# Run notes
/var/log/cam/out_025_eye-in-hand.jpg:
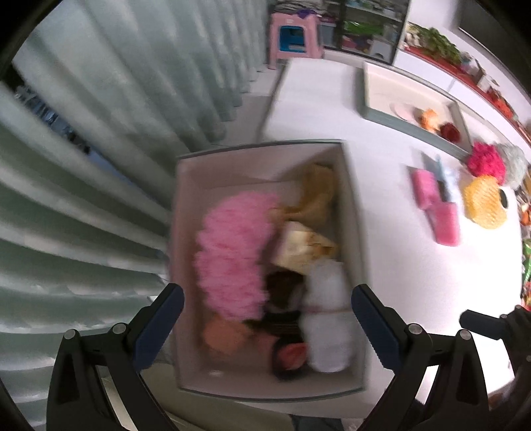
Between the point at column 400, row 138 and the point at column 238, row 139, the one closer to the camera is the point at column 400, row 138.
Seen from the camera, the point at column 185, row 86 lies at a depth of 57.2 centimetres.
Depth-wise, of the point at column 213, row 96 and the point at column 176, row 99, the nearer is the point at column 176, row 99.
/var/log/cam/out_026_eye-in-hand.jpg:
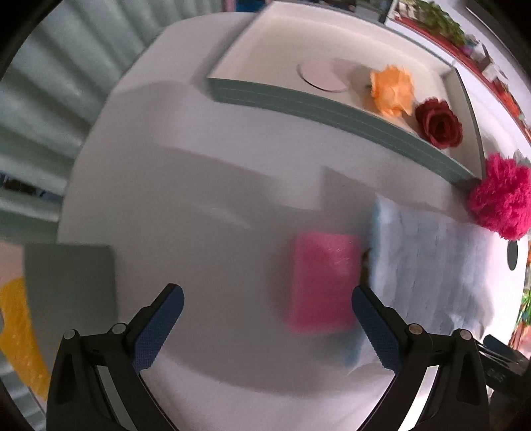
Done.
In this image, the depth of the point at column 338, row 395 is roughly 13.7 centimetres.
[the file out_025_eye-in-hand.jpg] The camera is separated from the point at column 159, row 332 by 7.1 centimetres.
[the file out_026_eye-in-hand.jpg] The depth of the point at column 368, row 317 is 8.2 centimetres.
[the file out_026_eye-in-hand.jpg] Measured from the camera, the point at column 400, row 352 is 5.1 centimetres away.
